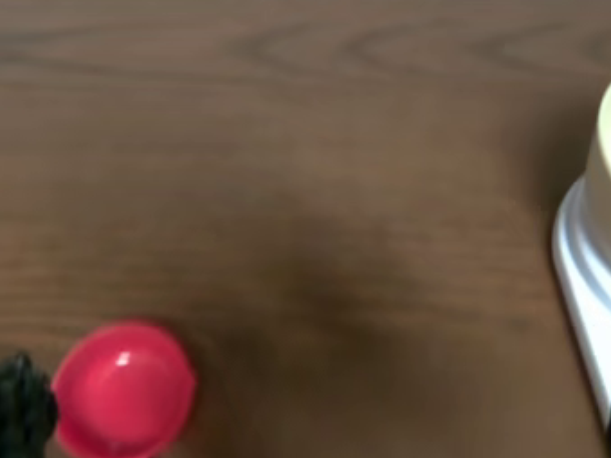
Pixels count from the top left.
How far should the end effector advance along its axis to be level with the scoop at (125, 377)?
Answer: Roughly 0.153 m ahead of the tips.
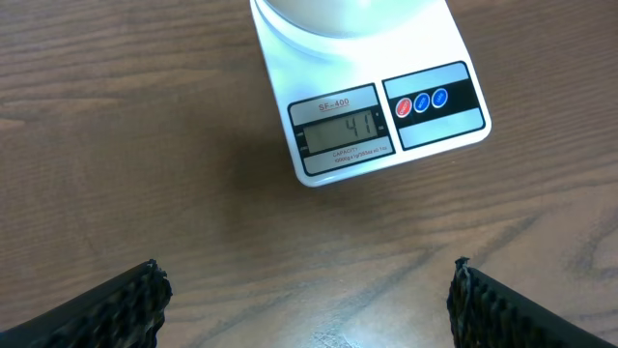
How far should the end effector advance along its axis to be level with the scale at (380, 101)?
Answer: Roughly 0.160 m ahead of the tips.
